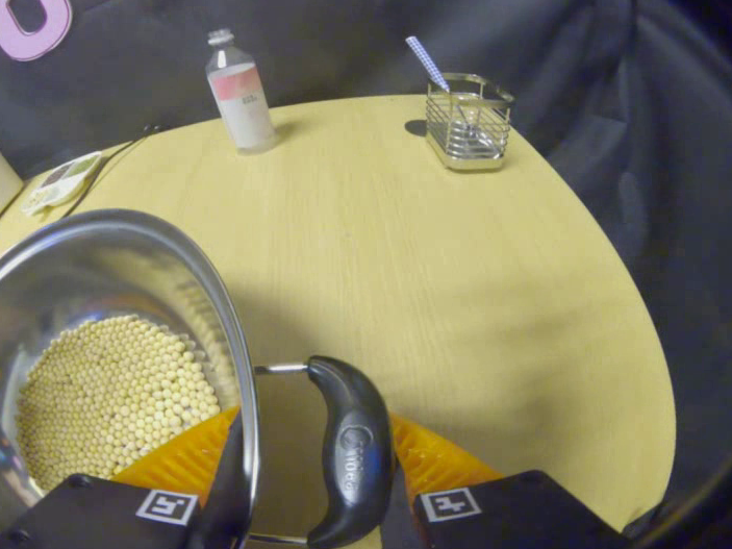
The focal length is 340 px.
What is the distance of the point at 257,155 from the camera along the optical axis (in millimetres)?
391

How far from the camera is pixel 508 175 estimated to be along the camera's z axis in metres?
0.346

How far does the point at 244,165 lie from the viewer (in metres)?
0.377

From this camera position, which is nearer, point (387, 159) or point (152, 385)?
point (152, 385)

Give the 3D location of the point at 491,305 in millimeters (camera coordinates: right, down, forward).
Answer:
(98, 27, 243)

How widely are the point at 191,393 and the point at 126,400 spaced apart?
4.7 centimetres

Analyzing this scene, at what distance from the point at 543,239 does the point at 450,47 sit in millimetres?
416

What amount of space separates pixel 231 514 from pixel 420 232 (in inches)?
10.64

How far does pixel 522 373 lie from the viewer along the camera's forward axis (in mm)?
208

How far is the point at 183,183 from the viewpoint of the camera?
0.361m

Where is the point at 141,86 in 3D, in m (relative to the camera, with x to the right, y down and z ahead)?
(-0.377, -0.388, 0.404)

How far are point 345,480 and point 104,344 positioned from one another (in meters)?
0.190

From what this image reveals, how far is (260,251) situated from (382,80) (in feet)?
1.425

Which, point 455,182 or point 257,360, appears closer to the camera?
point 257,360

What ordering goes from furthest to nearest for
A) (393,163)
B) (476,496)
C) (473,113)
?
1. (393,163)
2. (473,113)
3. (476,496)

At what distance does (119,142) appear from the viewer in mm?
488

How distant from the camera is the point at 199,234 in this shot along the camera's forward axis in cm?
29.8

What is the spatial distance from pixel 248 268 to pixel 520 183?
0.304 metres

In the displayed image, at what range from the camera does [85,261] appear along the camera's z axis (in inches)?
6.12

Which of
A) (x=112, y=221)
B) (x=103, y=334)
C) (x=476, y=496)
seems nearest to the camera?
(x=476, y=496)

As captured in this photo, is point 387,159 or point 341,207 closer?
point 341,207

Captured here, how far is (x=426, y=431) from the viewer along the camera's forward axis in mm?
114

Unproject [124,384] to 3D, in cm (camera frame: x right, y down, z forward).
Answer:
(-14.2, 7.8, 15.2)
